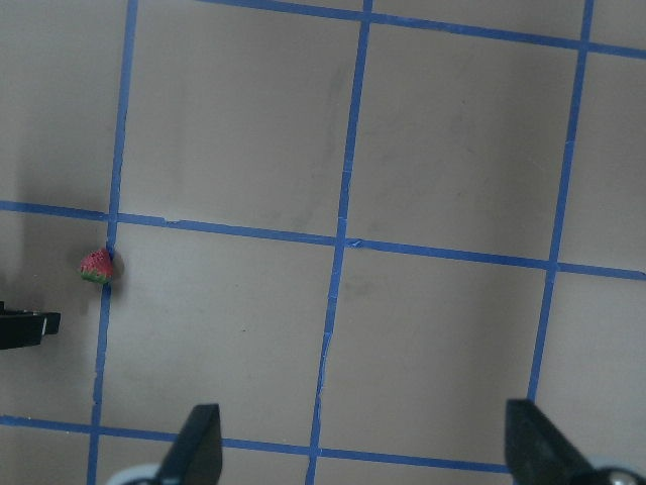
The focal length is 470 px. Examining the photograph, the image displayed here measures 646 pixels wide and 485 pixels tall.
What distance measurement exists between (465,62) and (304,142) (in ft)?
0.627

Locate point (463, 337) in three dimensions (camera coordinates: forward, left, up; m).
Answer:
(0.519, -0.154, -0.104)

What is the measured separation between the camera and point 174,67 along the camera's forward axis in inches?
19.15

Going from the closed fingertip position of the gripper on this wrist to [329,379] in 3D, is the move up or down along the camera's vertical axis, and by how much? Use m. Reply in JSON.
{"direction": "down", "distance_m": 0.091}

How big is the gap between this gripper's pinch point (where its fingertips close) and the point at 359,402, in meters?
0.380

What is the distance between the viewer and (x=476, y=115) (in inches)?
19.70

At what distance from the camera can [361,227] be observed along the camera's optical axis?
50.6 centimetres

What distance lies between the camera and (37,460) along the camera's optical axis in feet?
1.682

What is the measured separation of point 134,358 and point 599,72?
1.926ft

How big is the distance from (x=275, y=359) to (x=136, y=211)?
217 millimetres

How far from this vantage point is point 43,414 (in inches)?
20.04

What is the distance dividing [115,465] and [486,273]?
0.460 m

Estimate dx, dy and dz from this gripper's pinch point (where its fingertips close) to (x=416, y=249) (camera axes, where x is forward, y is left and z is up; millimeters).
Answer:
(349, -87, 52)

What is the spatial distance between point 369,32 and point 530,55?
0.172 meters

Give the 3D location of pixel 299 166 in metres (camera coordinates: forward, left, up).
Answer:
(0.499, 0.027, 0.083)

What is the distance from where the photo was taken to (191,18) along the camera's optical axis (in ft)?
1.586

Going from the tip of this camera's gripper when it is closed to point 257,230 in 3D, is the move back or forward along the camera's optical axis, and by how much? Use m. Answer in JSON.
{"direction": "forward", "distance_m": 0.342}

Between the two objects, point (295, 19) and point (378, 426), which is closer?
point (295, 19)

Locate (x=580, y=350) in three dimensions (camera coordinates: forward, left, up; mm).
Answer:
(524, -287, -119)

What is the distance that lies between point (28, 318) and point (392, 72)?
0.425 meters

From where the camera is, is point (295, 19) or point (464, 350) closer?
point (295, 19)

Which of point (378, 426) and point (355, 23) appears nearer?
point (355, 23)

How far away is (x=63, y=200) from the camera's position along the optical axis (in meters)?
0.493

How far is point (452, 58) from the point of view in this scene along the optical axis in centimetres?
49.5

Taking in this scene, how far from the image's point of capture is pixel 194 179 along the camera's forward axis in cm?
49.6
